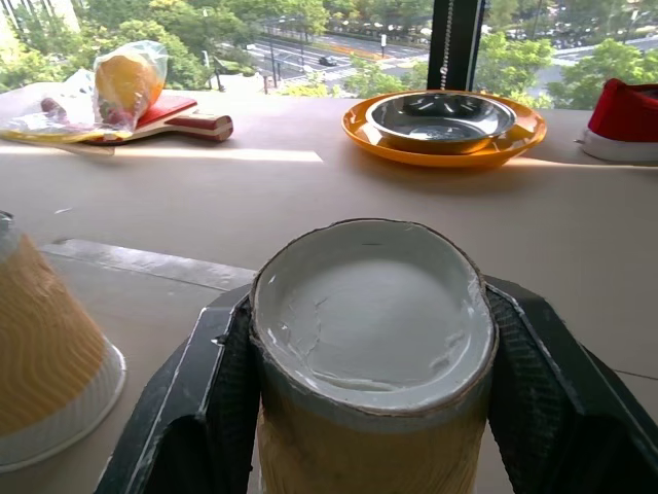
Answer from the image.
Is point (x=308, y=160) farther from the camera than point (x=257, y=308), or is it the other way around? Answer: Point (x=308, y=160).
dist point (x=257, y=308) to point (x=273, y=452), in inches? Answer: About 1.2 inches.
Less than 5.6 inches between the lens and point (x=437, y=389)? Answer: Yes.
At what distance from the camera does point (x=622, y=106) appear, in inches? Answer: About 14.9 inches.
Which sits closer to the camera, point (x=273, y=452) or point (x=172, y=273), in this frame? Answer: Point (x=273, y=452).
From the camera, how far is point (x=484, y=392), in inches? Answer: About 2.9 inches.
